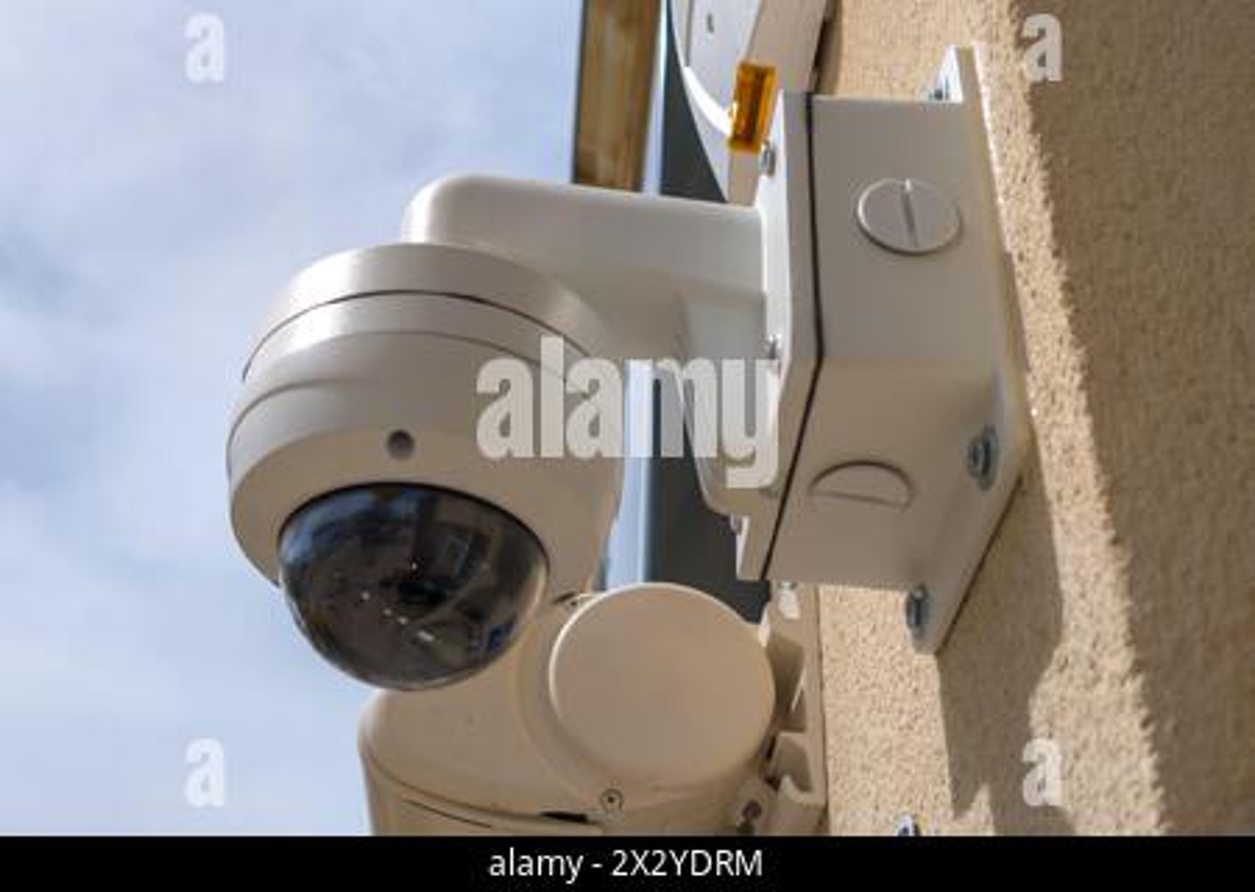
Prompt: How wide does the hand have to open to take the camera dome lens?
Response: About 99 mm.

Prompt: How long would the metal bracket plate be if I held it up to a ruler?
Response: About 234 mm.

Prompt: Camera-to-camera mounting arm range?
Response: About 986 mm.

Prompt: What's the camera's distance to the security camera at pixel (536, 511)?
Response: About 897 mm.

Prompt: What is the direct line distance between the metal bracket plate at pixel (907, 358) and the camera dome lens at pixel (408, 581)?
Response: About 207 mm.

